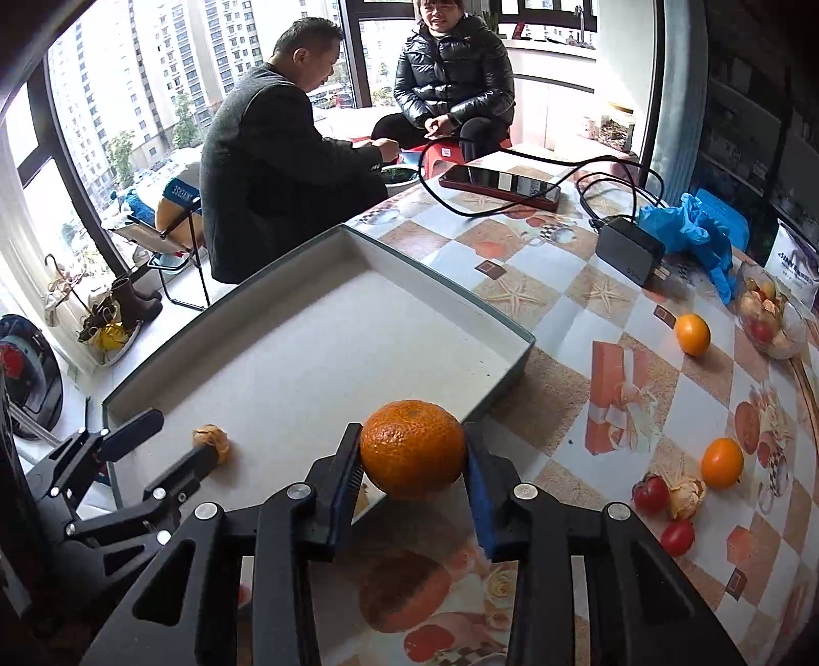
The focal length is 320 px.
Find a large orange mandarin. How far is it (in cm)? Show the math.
Location: (413, 447)
Edge pixels: (361, 455), (464, 442)
Size in pixels = √((464 − 361)² + (455 − 442)²) = 104 px
Physical size ≈ 3.4 cm
Distance from the camera = focal length × physical size / size in pixels = 320 × 3.4 / 104 = 10.5 cm
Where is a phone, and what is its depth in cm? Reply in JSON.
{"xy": [504, 186], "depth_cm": 35.9}
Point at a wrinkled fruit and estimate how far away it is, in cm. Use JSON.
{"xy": [649, 496], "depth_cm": 12.6}
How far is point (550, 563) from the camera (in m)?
0.050
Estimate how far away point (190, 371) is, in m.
0.224
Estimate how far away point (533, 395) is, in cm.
19.3
